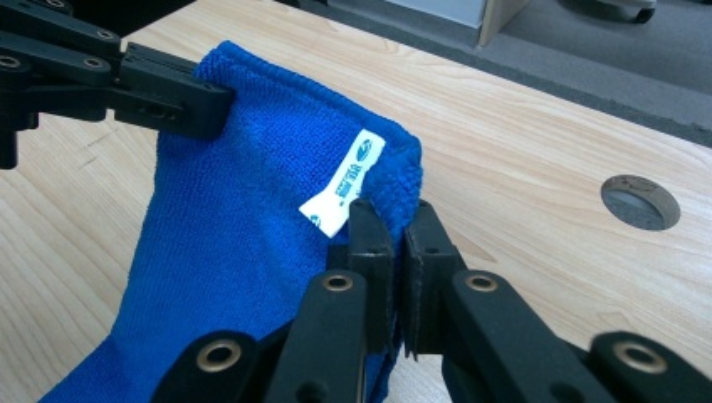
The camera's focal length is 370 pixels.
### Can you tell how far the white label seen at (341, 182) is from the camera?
The estimated depth of the white label seen at (341, 182) from the camera is 10.4cm.

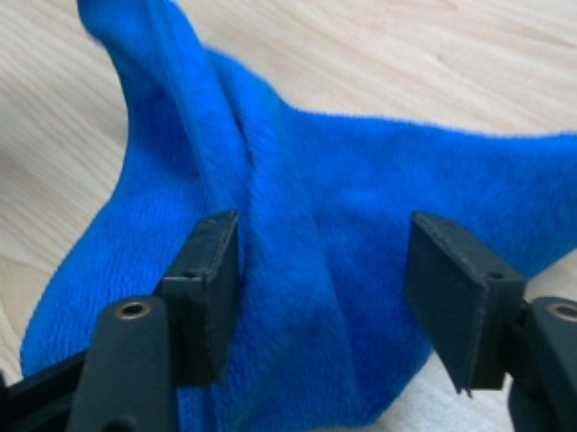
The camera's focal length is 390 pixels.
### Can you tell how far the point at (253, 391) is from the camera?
The estimated depth of the point at (253, 391) from the camera is 8.5cm.

